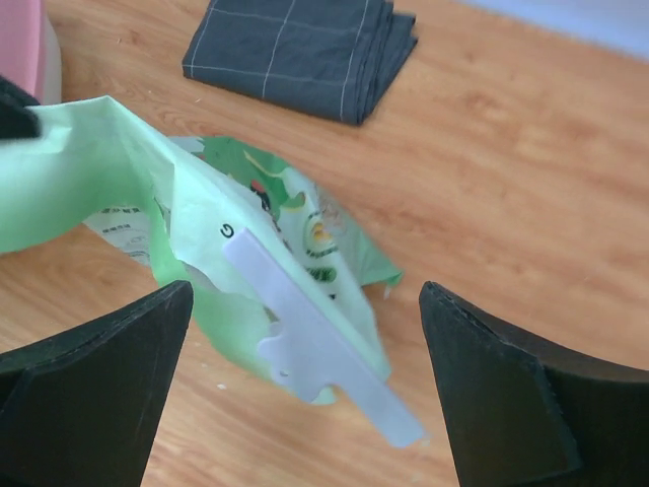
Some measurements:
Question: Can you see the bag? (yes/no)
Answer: Yes

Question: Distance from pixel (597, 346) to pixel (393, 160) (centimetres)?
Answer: 27.4 centimetres

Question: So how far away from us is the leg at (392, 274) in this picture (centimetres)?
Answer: There isn't a leg in this view.

